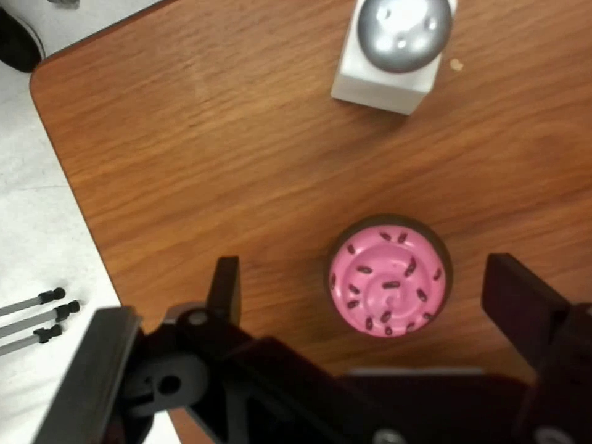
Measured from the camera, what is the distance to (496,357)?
0.21 meters

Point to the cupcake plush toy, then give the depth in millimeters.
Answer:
[390,281], 153 millimeters

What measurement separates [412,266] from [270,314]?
0.305 feet

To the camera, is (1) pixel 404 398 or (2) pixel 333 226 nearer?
(1) pixel 404 398

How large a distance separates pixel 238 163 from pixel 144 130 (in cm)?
4.9

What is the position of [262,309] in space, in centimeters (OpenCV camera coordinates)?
(-1.7, 4.3, 22.4)

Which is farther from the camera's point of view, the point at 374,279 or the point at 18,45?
the point at 18,45

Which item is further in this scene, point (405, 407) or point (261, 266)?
point (261, 266)

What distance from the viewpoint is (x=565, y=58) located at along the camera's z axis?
18.4 centimetres

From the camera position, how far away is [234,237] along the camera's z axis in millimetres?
220

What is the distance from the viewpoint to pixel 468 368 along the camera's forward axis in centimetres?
21.3

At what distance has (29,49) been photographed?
928mm

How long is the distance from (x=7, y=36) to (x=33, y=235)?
428 millimetres

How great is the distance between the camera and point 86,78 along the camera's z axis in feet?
0.70

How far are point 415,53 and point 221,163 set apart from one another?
114mm

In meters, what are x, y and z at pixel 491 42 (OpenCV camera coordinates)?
(0.080, -0.073, 0.187)

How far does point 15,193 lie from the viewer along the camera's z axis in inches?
40.14

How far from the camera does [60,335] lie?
1.07 m
